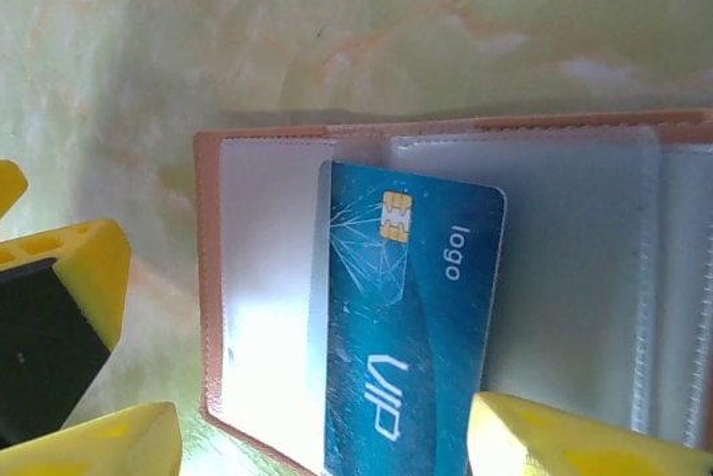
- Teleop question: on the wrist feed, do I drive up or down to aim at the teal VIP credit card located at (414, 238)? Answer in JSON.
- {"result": "up"}
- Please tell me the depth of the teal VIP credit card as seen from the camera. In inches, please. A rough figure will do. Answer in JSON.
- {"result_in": 5}
